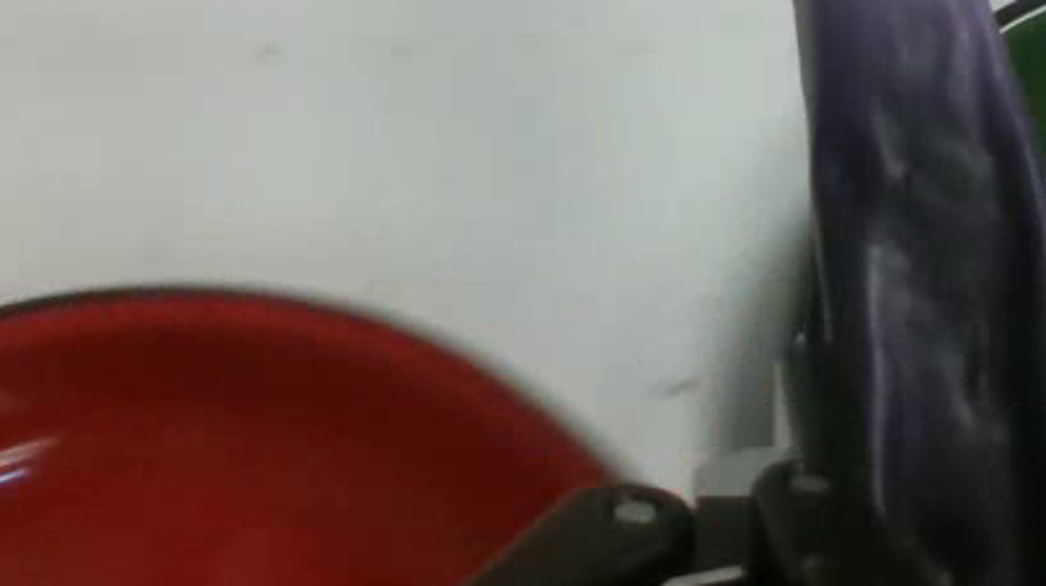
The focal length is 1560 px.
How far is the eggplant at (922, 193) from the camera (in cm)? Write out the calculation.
Physical span: about 2.4 cm
Endpoints: (815, 204), (1041, 183)
Apparent span = sqrt((1041 - 815)^2 + (204 - 183)^2) = 227 px
Distance from the camera = focal length * physical span / apparent span = 1560 * 2.4 / 227 = 16.5 cm
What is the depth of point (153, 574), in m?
0.31
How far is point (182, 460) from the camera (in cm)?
31.6
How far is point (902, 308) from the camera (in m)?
0.16
